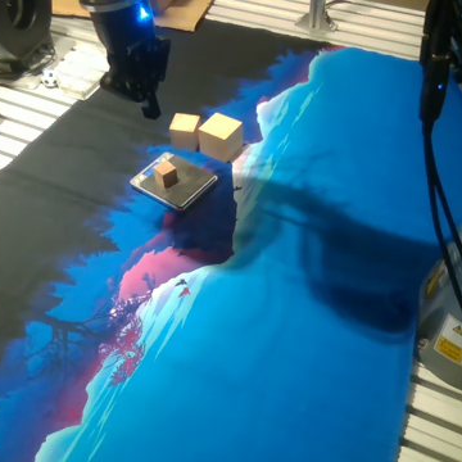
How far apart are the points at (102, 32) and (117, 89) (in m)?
0.070
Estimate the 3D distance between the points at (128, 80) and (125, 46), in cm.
5.9
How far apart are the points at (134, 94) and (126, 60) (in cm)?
4.6
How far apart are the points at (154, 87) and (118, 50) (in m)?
0.088
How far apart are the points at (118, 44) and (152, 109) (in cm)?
11.7
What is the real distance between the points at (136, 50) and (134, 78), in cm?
4.1
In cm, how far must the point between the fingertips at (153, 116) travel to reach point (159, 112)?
1.3
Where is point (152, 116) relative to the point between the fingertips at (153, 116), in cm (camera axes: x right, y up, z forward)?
0.0, -0.2, -1.3
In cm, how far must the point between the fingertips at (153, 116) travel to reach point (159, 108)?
1.6
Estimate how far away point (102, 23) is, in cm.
71.8
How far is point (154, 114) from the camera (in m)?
0.833
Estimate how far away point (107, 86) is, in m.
0.758
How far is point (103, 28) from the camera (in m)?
0.723
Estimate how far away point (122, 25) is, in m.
0.713
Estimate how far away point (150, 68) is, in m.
0.791
